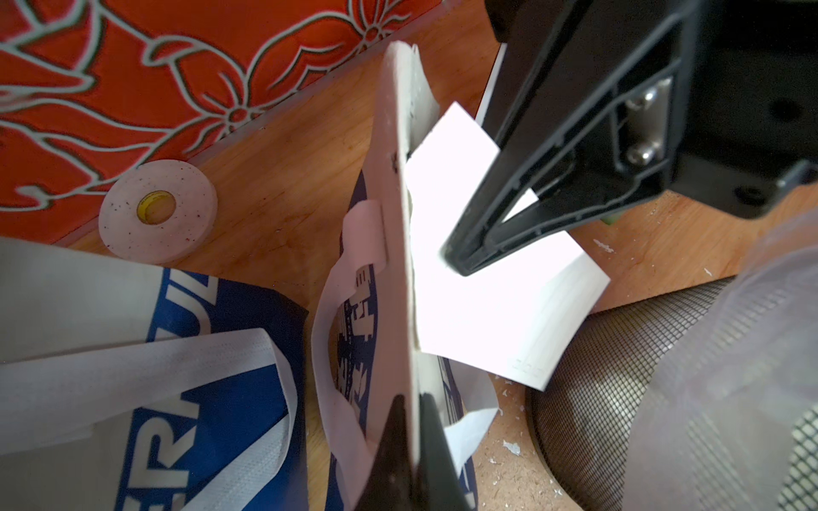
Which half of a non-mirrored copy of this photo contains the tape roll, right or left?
left
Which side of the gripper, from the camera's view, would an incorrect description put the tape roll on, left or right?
right
